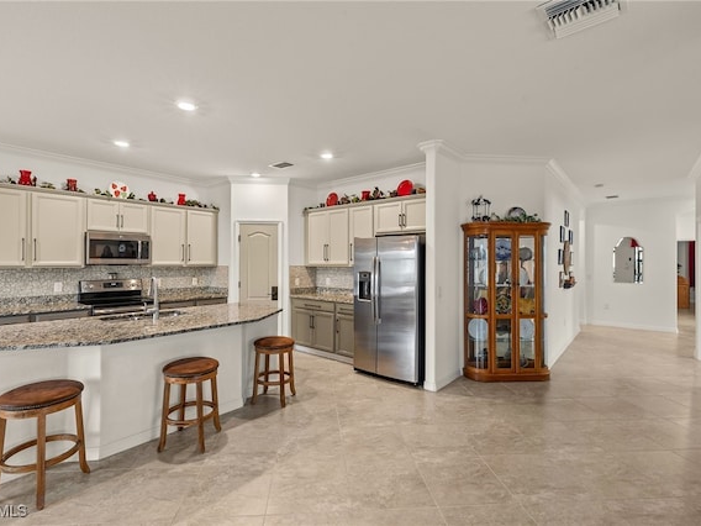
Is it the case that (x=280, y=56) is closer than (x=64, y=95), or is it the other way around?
(x=280, y=56)

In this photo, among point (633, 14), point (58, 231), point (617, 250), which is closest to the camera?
point (633, 14)

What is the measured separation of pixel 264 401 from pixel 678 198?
345 inches

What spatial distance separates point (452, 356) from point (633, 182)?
4.54 metres

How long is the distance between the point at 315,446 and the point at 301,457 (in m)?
0.20

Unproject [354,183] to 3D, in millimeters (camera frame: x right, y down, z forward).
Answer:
(58, -1300, 6136)

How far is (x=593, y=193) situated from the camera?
24.0 feet

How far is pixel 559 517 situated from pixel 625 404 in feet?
7.92

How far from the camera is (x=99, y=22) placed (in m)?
2.11

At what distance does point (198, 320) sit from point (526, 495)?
2773mm

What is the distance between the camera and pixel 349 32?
2244 millimetres

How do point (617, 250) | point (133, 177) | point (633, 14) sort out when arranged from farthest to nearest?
point (617, 250), point (133, 177), point (633, 14)

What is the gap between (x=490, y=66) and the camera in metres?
2.65

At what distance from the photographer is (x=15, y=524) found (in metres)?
2.02

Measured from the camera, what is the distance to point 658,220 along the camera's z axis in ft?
26.0

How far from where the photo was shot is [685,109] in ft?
11.3

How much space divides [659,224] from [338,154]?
7.21 metres

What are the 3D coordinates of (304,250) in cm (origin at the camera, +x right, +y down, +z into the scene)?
(-80, -22, 640)

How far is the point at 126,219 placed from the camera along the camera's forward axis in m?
5.04

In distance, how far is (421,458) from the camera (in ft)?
9.29

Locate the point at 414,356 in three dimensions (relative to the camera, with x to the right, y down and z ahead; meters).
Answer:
(0.74, 1.10, 4.45)

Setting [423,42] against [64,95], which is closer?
[423,42]
